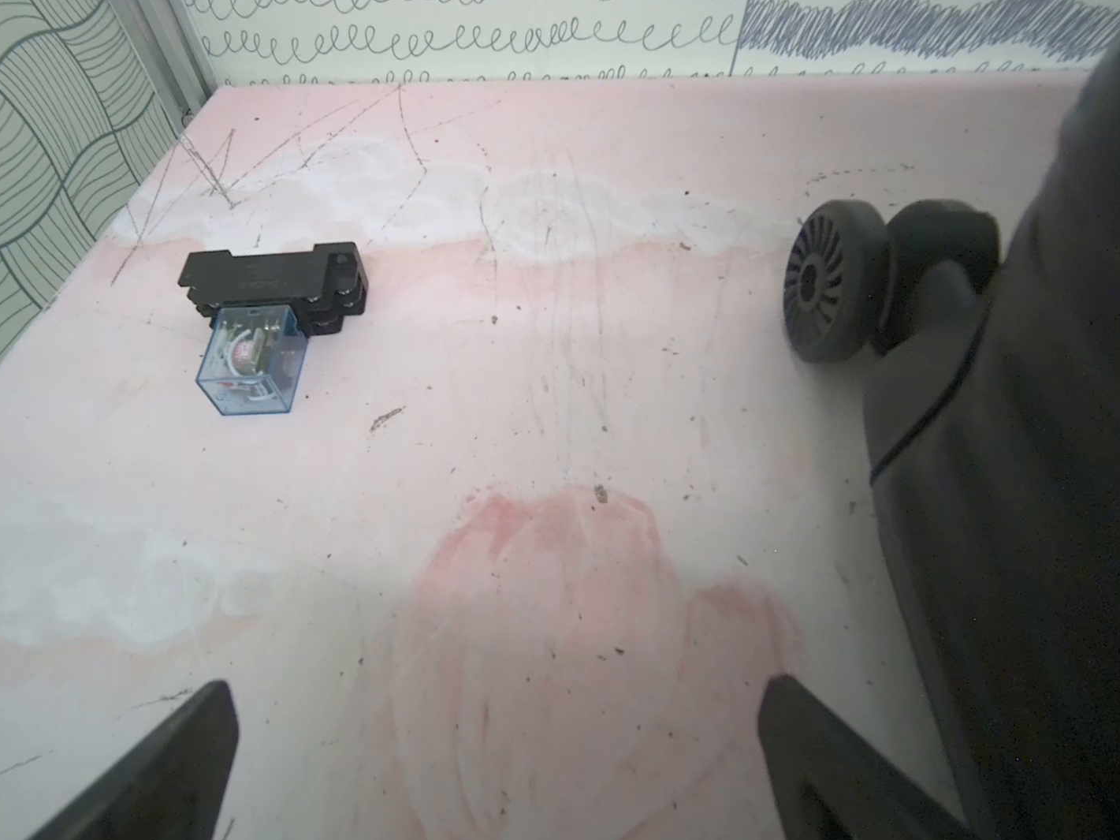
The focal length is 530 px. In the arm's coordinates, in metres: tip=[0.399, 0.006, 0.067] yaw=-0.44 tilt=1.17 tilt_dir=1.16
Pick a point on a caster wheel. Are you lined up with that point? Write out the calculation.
Caster wheel: pixel (837, 261)
Spot straight below the gripper: (515, 760)
Gap right in the image ≈ 0.111 m
Gap up in the image ≈ 0.124 m
Image right, in the arm's axes = (cos(yaw), sin(yaw)) = (cos(-0.44), sin(-0.44)) = (0.905, -0.426)
Image up, in the arm's axes = (-sin(yaw), cos(yaw)) = (0.426, 0.905)
Move = gap right × image right + gap up × image up = 0.111 × (0.905, -0.426) + 0.124 × (0.426, 0.905) = (0.153, 0.065) m
Target = tip + move = (0.399, 0.006) + (0.153, 0.065) = (0.552, 0.071) m
Length of the move = √(0.153² + 0.065²) = 0.166 m
Lined up (within 0.02 m)? 0.166 ≥ 0.02, so no
